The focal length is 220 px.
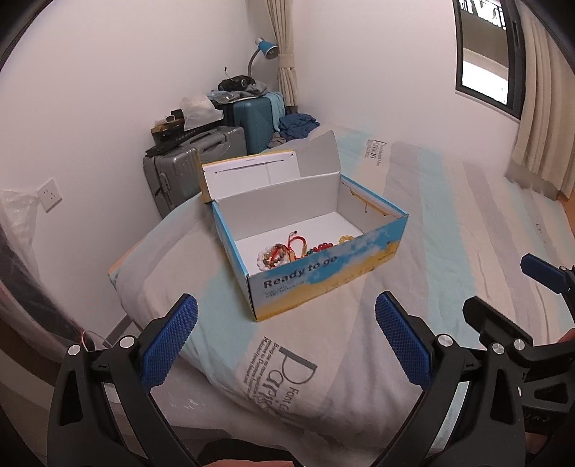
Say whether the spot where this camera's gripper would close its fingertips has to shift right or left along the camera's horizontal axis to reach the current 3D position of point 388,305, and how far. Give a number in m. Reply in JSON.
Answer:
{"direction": "right", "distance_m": 0.050}

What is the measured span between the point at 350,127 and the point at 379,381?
1.314m

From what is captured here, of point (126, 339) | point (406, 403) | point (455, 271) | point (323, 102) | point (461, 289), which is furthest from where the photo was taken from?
point (323, 102)

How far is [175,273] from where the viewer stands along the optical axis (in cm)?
43.0

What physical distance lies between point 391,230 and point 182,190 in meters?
0.703

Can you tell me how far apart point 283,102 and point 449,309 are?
1.265 metres

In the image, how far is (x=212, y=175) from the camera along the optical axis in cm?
63.7

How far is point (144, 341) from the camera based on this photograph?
67 millimetres

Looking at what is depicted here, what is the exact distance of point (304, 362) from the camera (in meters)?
0.300

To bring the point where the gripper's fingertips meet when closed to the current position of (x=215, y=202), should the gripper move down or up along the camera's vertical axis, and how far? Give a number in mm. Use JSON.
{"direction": "up", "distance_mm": 103}

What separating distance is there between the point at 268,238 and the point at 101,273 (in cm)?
81.8

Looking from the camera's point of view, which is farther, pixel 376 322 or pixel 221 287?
pixel 221 287

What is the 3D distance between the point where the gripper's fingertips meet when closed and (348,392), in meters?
0.257

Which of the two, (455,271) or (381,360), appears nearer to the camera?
(381,360)

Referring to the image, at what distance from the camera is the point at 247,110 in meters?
0.924

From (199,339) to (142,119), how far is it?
903 mm

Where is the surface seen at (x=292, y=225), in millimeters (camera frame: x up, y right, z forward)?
(28, 18, 567)

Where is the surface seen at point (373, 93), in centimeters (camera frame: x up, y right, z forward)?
(81.8, 50.3, 100.4)

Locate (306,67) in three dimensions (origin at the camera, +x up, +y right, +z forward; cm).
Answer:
(102.6, 12.9, 105.7)

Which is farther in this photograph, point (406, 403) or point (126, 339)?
point (406, 403)

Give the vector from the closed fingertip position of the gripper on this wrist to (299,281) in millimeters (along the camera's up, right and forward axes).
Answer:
(-34, 22, 205)

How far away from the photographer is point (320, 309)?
37.1 cm

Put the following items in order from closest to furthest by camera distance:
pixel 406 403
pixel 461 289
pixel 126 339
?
pixel 126 339, pixel 406 403, pixel 461 289

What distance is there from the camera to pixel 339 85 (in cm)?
105.8

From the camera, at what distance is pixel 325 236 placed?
0.531m

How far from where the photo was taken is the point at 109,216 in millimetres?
714

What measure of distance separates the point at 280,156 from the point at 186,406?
950mm
